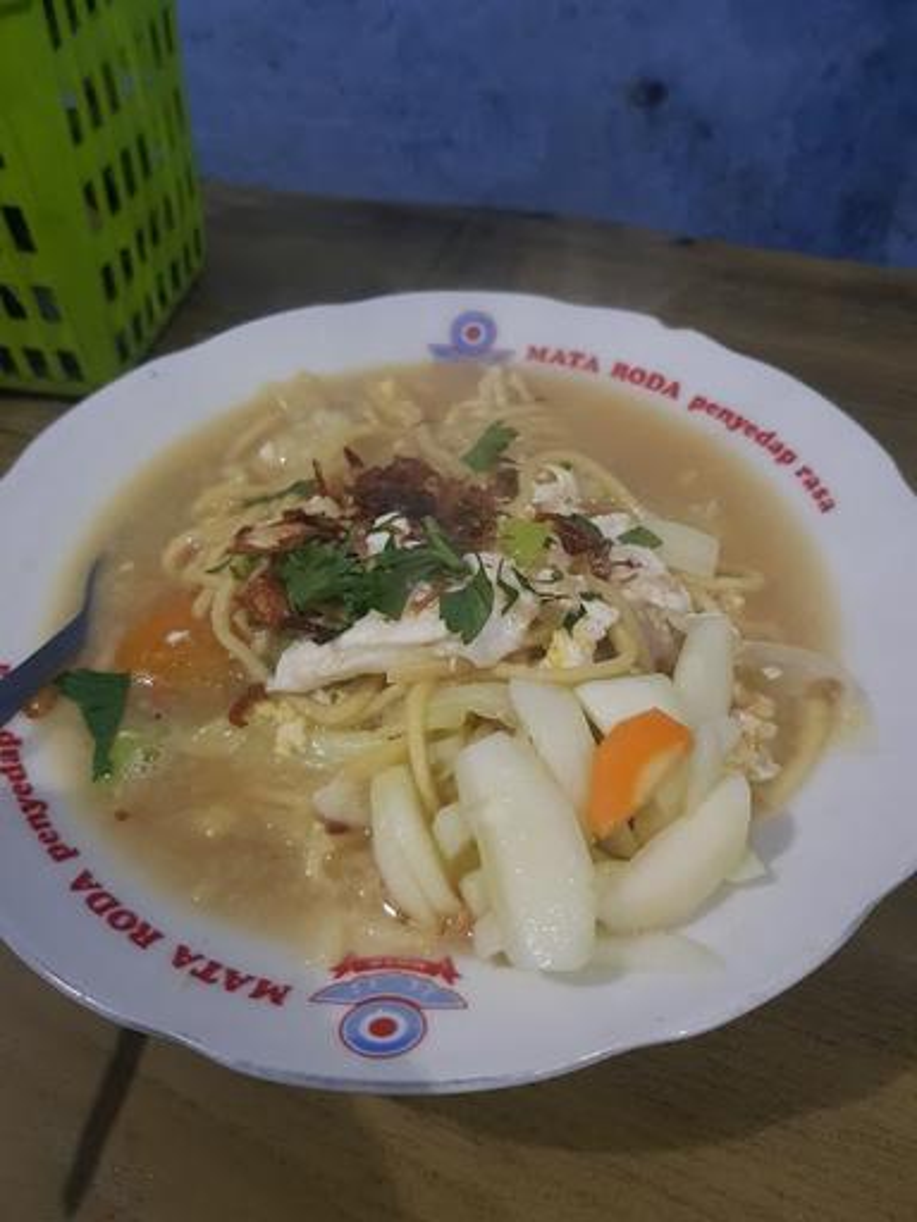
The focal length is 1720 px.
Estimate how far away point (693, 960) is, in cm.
33.5
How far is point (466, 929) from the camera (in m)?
0.353
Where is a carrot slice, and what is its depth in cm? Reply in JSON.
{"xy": [631, 767], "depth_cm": 34.7}
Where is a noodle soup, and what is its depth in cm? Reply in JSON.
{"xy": [447, 667], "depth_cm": 39.4}
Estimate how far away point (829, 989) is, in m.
0.360
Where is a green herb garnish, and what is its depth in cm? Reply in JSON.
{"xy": [366, 576], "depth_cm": 40.5}
